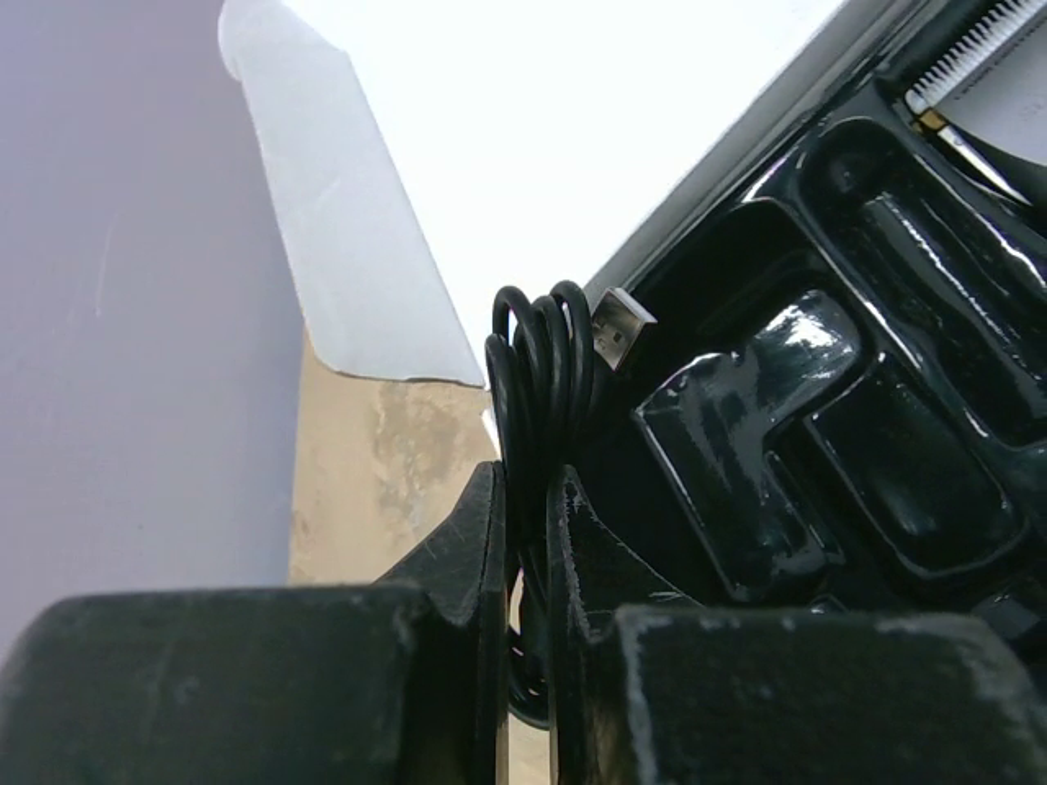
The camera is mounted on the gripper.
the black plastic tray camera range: 186 mm
